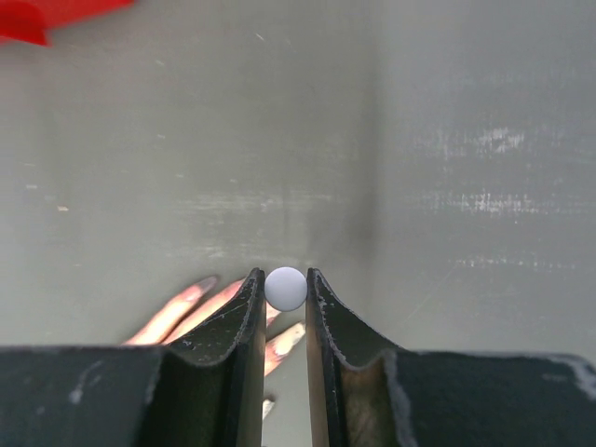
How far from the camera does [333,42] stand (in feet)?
0.542

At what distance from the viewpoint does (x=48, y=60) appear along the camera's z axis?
0.692 ft

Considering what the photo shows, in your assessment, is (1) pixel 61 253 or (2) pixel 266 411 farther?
(1) pixel 61 253

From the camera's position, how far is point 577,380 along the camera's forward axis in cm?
3.3

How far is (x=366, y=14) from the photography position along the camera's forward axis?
15.9cm

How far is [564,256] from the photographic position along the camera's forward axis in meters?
0.159

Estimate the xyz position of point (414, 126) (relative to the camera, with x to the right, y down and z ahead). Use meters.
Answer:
(0.053, -0.045, 0.164)

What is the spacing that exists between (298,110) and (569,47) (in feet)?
0.370

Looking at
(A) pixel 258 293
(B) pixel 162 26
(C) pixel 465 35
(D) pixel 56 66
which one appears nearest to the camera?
(A) pixel 258 293

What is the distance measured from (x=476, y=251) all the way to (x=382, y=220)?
4.5 centimetres

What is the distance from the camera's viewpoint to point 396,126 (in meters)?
0.166

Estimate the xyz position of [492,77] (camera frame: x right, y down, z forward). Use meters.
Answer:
(0.081, -0.062, 0.151)

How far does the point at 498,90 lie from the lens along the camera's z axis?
0.151 metres

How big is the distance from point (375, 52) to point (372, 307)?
123 mm

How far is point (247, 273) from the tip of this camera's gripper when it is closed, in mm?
62

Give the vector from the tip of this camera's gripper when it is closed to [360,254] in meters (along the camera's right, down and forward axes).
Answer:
(0.035, -0.006, 0.036)

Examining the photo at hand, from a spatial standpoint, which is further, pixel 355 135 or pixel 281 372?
pixel 281 372

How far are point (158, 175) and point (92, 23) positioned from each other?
89 millimetres

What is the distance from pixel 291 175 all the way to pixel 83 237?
14.8 centimetres

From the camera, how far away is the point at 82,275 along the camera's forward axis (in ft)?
0.794

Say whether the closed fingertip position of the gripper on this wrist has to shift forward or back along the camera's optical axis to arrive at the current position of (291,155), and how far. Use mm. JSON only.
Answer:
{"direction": "forward", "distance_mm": 34}

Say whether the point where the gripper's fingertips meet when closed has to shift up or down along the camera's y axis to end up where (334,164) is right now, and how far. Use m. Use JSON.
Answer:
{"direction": "up", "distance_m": 0.050}

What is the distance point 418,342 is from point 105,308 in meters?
0.199

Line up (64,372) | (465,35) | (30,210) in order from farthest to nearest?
(30,210) → (465,35) → (64,372)

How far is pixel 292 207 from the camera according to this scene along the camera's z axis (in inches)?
7.44

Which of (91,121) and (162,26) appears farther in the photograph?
(91,121)

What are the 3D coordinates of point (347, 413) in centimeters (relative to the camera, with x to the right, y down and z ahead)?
(0.7, 2.7, 5.3)
